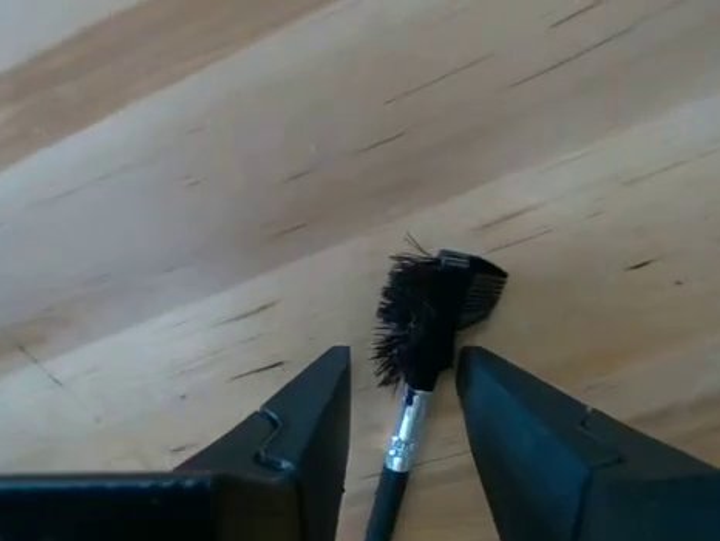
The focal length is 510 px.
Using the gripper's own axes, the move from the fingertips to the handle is 0.005 m left, 0.026 m down and 0.008 m back.
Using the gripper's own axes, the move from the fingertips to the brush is 0.004 m right, 0.018 m up and 0.003 m back.
